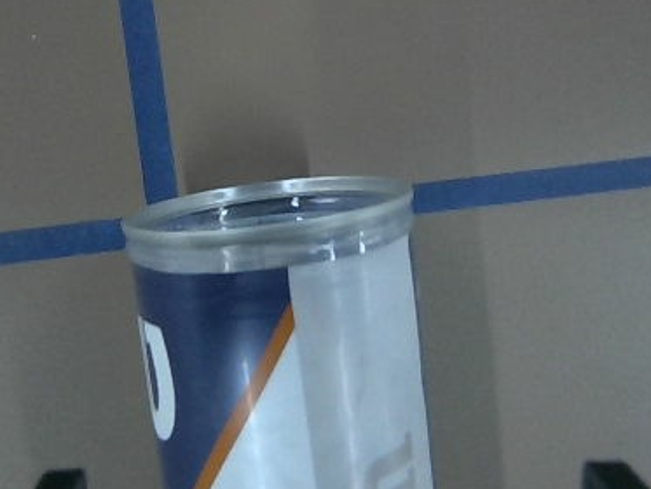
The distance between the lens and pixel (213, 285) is 0.183 m.
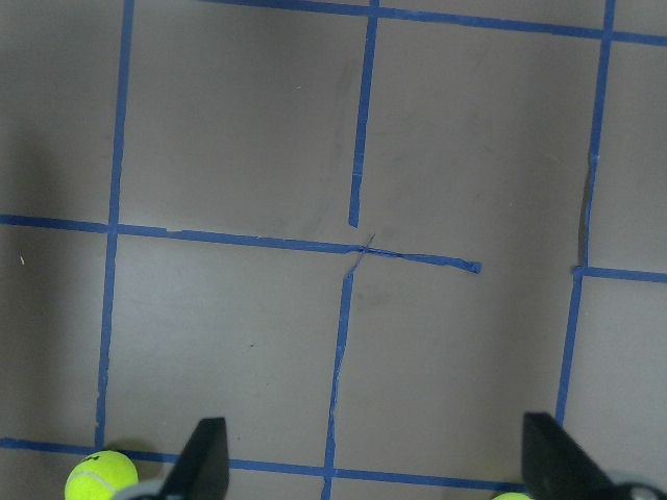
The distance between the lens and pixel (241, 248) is 0.496 m.
